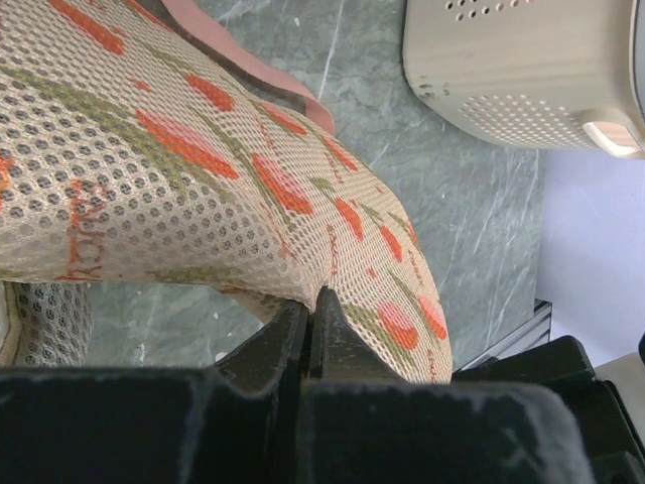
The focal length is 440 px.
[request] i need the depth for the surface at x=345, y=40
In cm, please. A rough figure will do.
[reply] 32
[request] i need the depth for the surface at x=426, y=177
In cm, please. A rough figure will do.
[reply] 41
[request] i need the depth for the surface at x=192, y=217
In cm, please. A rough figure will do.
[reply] 11
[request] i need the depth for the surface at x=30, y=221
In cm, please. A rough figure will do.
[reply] 9
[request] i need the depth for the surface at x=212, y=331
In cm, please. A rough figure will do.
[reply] 28
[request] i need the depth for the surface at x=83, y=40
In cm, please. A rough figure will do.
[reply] 12
